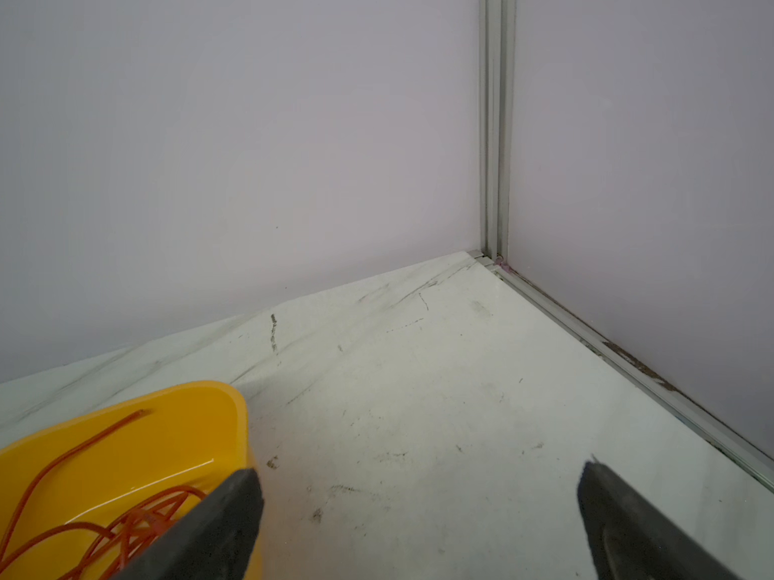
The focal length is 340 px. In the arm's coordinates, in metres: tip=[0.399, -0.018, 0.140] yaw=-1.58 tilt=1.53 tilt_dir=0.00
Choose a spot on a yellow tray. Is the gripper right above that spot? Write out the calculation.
Yellow tray: pixel (174, 415)
Going straight down, the gripper lands: below the picture
Offset right in the picture ≈ -0.169 m
Offset up in the picture ≈ 0.102 m
Picture right, in the arm's axes = (cos(yaw), sin(yaw)) = (cos(-1.58), sin(-1.58)) = (-0.009, -1.000)
Picture up, in the arm's axes = (-sin(yaw), cos(yaw)) = (1.000, -0.009)
Move = offset right * picture right + offset up * picture up = -0.169 * (-0.009, -1.000) + 0.102 * (1.000, -0.009) = (0.104, 0.168) m
New position = tip + move = (0.399, -0.018) + (0.104, 0.168) = (0.503, 0.150) m
Length of the move = sqrt(0.104^2 + 0.168^2) = 0.198 m
Lined up (within 0.02 m)? 0.198 >= 0.02, so no
